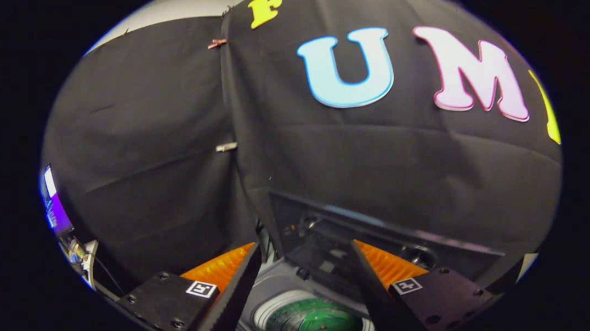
1. What's the camera's distance to point (358, 57)? Round it.
~43 cm.
2. What's the distance from my viewpoint to the black cloth wall near (168, 150)? Round it.
~73 cm.
3. point (243, 157) or point (402, 283) nearer to camera
Point (402, 283).
4. Can you tell how far point (213, 169) is from the camera? Round it.
~91 cm.
